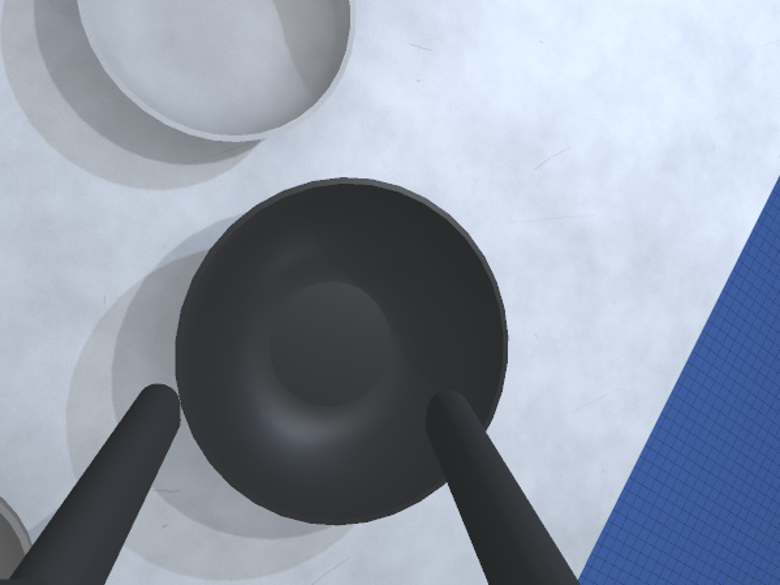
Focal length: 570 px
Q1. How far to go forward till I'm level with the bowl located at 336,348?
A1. 0.161 metres

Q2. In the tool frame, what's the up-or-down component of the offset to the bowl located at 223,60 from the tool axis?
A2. 0.118 metres up

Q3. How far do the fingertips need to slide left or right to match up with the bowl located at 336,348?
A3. 0.016 metres right

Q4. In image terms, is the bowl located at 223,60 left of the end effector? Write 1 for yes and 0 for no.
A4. 1

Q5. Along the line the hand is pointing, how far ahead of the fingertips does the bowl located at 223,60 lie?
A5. 0.180 metres

